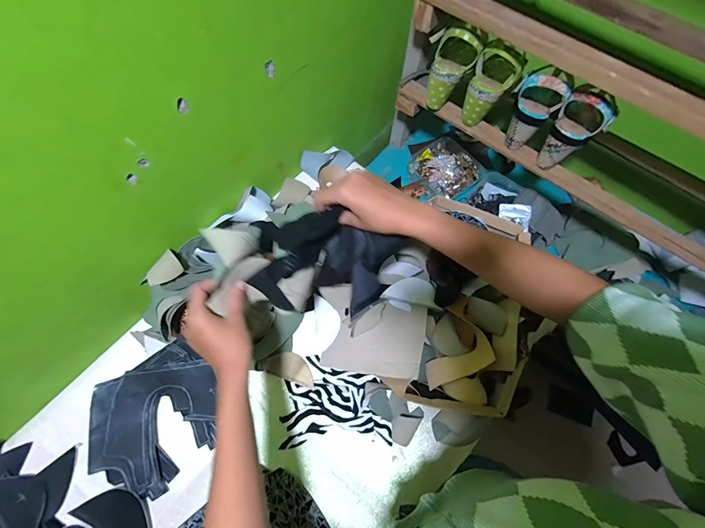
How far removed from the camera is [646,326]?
279 mm

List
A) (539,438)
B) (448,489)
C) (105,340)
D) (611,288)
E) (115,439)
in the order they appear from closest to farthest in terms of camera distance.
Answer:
(611,288) → (448,489) → (115,439) → (105,340) → (539,438)

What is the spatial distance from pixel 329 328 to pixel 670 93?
2.058 ft

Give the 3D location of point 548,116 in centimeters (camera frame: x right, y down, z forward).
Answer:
(34.8, -26.3, 58.0)

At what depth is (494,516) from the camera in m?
0.248

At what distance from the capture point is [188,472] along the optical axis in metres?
0.536

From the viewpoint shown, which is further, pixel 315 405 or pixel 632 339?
pixel 315 405

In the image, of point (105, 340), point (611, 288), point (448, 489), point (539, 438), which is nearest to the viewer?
point (611, 288)

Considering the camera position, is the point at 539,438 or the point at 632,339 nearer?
the point at 632,339

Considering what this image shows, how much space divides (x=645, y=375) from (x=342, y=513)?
48.0 cm

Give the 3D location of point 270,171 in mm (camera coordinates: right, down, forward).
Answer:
(-167, -188, 662)

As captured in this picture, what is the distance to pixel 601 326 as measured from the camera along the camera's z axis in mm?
308

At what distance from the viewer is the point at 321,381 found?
23.17 inches

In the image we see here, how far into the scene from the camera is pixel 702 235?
83.9 centimetres

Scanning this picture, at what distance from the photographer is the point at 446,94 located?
2.144 feet

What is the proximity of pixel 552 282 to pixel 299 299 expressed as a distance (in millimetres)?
309

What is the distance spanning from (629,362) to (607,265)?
2.324 feet

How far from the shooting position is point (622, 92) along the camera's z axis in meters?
0.483

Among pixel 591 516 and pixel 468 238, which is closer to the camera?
pixel 591 516

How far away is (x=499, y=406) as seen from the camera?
1.617 ft

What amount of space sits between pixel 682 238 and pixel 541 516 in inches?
24.77

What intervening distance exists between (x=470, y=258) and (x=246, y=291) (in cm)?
29.4

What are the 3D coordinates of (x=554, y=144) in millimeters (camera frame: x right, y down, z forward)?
(364, -215, 588)
